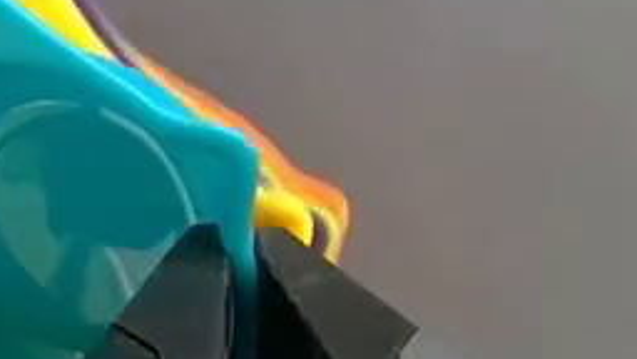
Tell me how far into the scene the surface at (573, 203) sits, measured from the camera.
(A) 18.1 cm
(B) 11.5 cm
(A) 18.1 cm
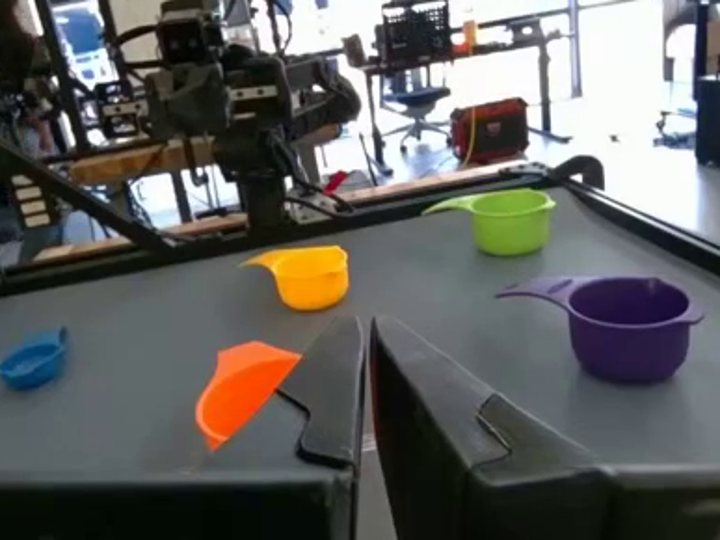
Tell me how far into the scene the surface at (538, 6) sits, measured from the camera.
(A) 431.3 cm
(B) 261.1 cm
(A) 431.3 cm
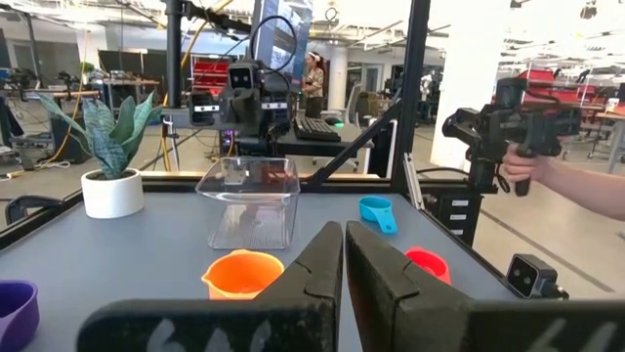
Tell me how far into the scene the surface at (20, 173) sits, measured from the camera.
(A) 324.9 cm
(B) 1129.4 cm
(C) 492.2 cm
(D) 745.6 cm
(A) 324.9 cm
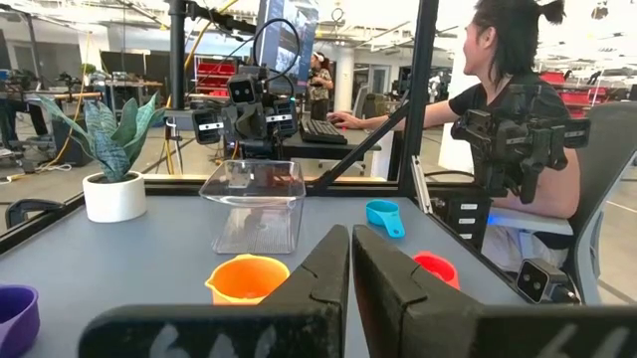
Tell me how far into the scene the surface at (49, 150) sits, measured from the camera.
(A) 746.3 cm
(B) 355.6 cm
(B) 355.6 cm
